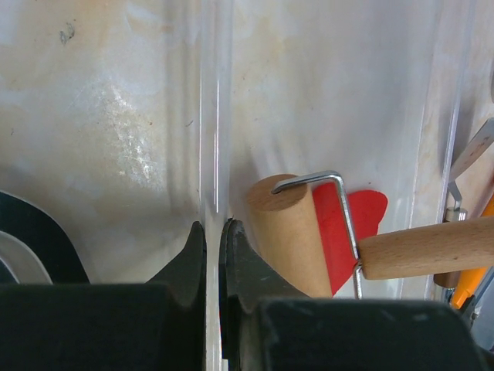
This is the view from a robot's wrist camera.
* **sideways alignment to the rolling pin near (485, 241):** Right: 12.2 centimeters
